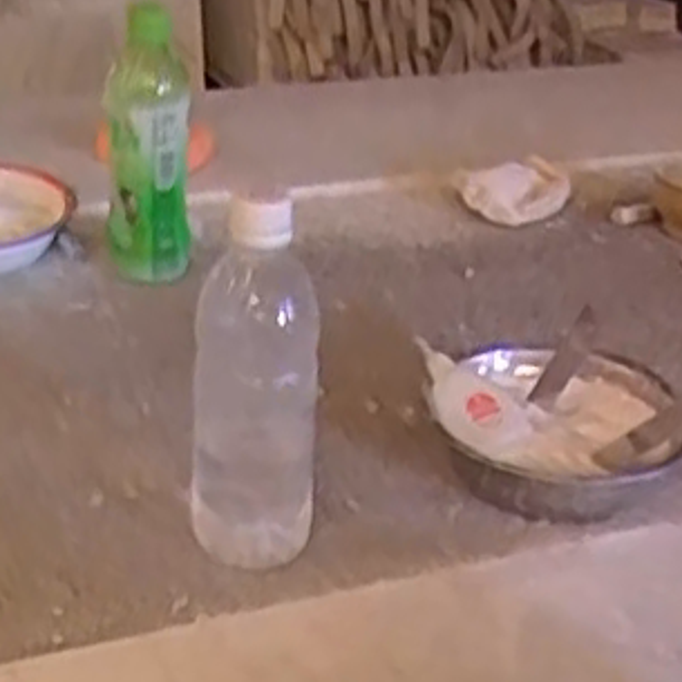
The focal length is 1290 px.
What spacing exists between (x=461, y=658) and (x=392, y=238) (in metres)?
0.550

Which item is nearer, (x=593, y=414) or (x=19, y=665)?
(x=19, y=665)

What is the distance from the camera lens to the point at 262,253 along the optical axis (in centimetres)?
63.7

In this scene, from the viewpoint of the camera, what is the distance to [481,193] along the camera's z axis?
115.0 centimetres

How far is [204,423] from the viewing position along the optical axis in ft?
2.215

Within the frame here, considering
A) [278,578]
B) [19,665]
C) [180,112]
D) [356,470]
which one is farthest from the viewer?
[180,112]

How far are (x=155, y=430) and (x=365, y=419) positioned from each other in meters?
0.137

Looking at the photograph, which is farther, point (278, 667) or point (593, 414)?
point (593, 414)

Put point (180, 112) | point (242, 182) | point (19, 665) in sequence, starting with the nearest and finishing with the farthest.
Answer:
point (19, 665), point (180, 112), point (242, 182)

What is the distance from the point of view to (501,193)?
45.53 inches

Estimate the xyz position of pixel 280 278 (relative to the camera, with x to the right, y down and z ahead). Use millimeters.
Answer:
(-31, -32, 651)

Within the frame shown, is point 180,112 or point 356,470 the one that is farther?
point 180,112

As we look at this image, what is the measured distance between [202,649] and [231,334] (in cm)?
16.1

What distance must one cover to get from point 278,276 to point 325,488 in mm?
165

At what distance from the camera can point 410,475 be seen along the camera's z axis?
0.797 m

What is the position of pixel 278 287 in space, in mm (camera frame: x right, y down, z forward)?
(-32, -27, 654)

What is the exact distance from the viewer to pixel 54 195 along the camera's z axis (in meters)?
1.028

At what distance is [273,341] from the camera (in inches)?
26.08

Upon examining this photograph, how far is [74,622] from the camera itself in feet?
2.127

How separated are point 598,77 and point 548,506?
85.2cm

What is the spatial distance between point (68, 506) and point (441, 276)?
0.431m

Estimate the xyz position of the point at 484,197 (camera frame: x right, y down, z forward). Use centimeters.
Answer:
(12.7, -12.7, 115.4)

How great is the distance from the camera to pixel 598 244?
1.160 metres
